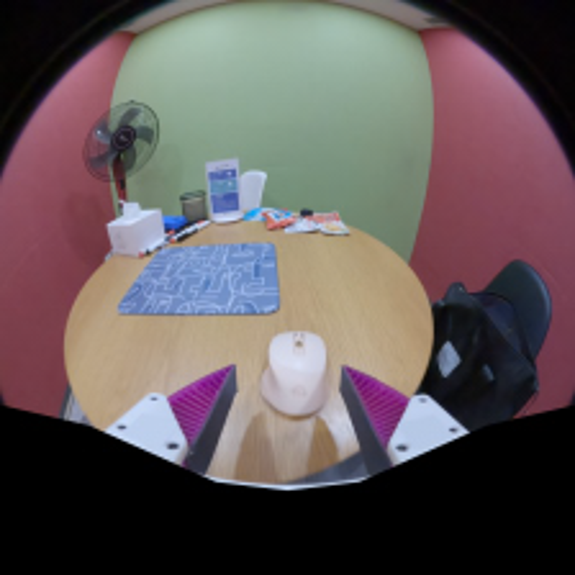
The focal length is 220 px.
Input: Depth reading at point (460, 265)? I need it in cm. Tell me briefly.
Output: Approximately 114.4 centimeters.
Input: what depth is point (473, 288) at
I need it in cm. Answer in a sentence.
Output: Point (473, 288) sits about 102.9 centimeters away.
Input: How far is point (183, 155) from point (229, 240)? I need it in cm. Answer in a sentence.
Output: I get 107.9 centimeters.
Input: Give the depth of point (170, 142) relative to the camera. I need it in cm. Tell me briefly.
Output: Depth: 107.9 centimeters.
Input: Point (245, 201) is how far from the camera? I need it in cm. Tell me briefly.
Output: About 106.6 centimeters from the camera.
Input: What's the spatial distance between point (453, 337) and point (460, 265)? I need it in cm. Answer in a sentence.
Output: They're about 106.4 centimeters apart.
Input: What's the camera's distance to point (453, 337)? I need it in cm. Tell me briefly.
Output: 42.3 centimeters, roughly.
